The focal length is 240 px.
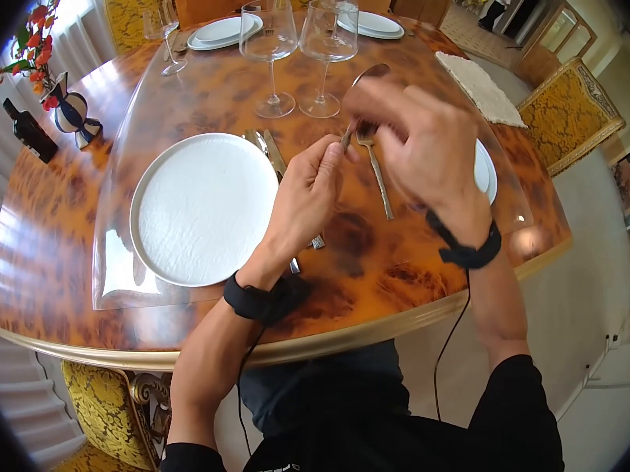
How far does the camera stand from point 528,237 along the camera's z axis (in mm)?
368

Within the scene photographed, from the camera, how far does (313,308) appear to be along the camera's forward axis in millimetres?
310

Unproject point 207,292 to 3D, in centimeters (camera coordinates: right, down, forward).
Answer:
(-14.6, 7.6, 29.9)

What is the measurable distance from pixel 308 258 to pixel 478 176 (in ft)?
1.114

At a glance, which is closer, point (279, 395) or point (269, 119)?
point (269, 119)

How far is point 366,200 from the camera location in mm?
357

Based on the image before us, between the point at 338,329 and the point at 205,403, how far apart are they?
20.1cm

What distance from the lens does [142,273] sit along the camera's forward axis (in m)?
0.280

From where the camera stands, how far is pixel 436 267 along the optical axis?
1.106ft

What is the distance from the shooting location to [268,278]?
22.1 cm

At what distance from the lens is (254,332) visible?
27.1 cm

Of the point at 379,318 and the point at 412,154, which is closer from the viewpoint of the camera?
the point at 412,154

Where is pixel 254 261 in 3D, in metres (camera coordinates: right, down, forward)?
(-0.057, 0.024, 0.220)

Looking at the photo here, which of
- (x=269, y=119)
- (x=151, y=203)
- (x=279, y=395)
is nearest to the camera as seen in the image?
(x=151, y=203)

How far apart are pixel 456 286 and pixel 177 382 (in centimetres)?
41.7

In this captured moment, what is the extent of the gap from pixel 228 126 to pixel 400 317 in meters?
0.427

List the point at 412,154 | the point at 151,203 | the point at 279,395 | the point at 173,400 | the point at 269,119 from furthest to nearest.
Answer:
the point at 279,395, the point at 269,119, the point at 151,203, the point at 173,400, the point at 412,154

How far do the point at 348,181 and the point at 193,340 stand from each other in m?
0.306

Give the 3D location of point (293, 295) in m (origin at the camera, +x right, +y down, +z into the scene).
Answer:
(-0.024, 0.065, 0.261)

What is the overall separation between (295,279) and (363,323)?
0.122 meters

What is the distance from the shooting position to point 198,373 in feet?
0.709

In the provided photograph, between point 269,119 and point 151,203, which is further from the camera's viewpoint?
point 269,119

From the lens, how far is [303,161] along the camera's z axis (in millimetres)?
220
